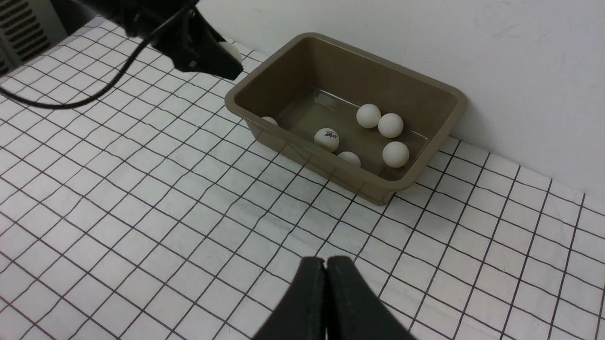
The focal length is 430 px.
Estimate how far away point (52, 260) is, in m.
0.572
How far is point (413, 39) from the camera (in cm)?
64.4
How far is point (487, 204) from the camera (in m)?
0.630
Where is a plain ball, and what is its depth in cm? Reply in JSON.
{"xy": [395, 152], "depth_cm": 64.5}
